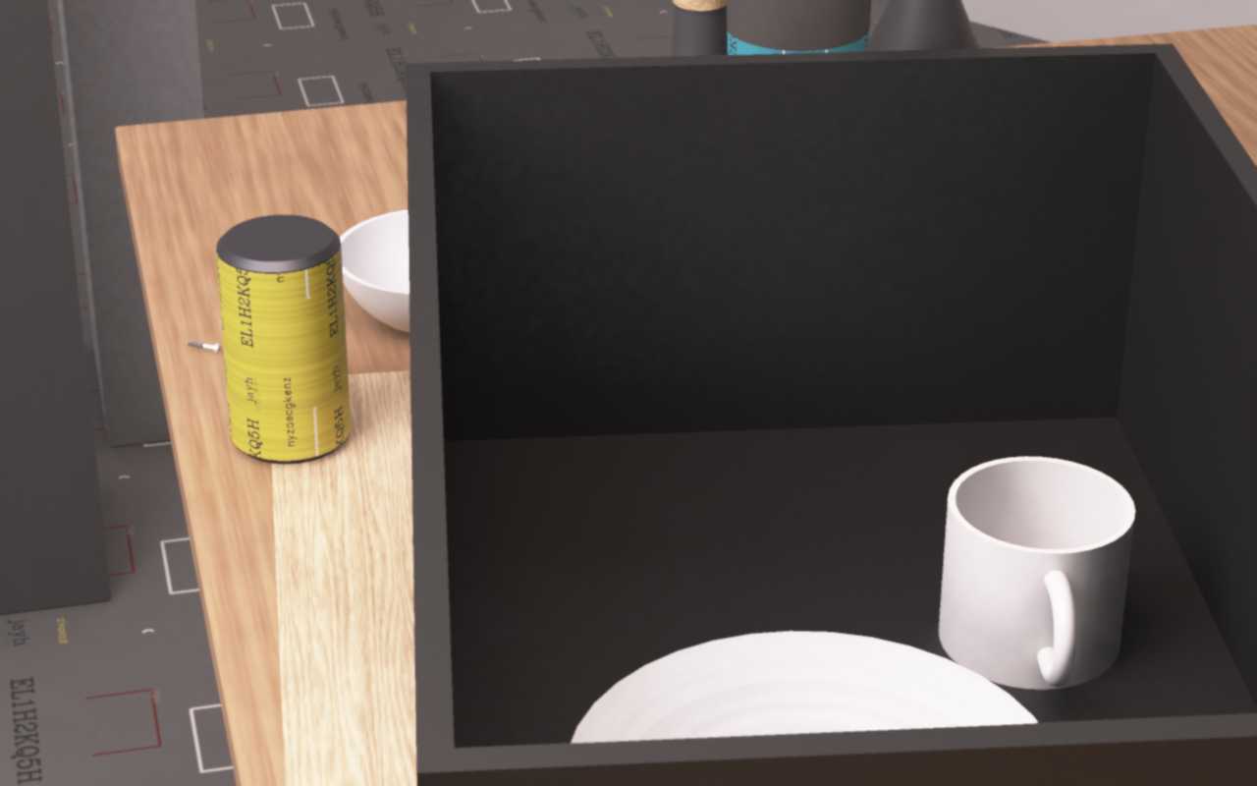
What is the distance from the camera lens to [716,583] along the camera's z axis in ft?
4.45

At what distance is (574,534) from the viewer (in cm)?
139.5

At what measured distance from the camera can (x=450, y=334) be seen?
1.45 metres

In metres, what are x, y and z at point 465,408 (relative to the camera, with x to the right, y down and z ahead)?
(-0.088, 0.008, 1.470)

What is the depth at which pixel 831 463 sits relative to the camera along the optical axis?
146.0 centimetres

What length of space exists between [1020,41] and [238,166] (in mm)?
2612

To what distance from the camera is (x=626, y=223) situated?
142.4 centimetres

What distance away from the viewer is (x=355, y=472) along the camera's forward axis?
145.6 centimetres

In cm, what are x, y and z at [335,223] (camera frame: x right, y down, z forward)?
(-18.8, -10.8, 173.0)

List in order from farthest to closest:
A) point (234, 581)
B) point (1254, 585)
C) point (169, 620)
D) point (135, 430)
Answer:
point (135, 430) → point (169, 620) → point (234, 581) → point (1254, 585)

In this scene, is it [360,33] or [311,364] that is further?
[360,33]

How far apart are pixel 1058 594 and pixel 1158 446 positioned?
220mm

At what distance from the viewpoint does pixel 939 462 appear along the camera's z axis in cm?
146.2

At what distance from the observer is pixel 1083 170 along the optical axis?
4.691ft

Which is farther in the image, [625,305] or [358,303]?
[358,303]

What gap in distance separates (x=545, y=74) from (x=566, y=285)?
121 millimetres

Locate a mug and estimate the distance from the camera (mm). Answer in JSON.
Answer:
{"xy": [1034, 591], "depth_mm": 1251}

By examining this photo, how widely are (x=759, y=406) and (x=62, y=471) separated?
1.42m
